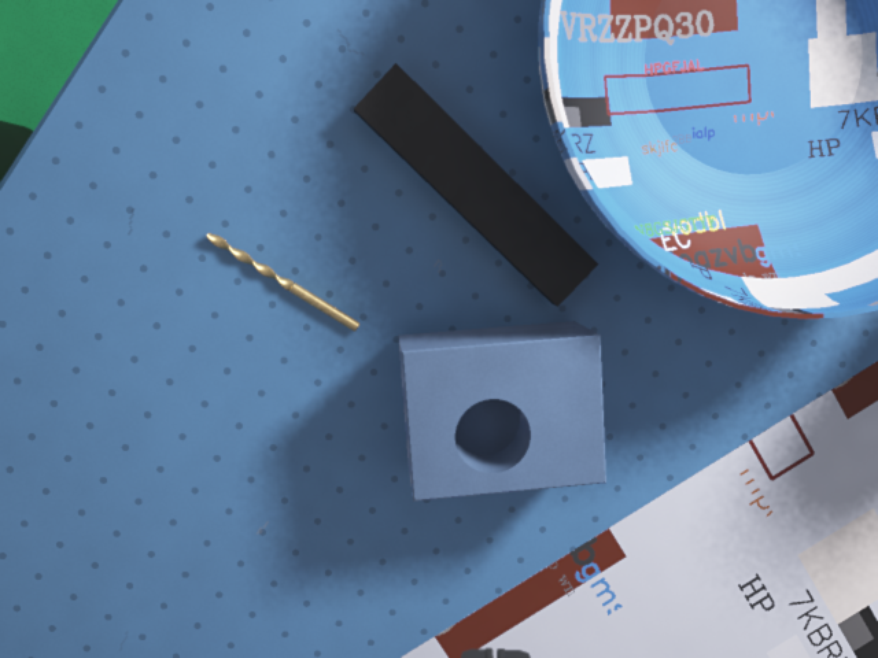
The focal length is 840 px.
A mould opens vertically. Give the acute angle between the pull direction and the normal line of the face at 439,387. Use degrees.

0°

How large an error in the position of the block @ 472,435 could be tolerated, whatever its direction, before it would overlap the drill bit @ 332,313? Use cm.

1.3 cm

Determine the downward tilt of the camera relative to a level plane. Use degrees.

81°

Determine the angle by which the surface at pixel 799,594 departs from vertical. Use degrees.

90°

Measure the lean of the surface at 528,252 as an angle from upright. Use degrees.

90°

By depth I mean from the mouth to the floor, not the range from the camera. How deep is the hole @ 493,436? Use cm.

1.9 cm

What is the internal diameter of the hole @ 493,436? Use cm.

2.3 cm

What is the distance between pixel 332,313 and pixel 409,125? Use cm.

6.6 cm

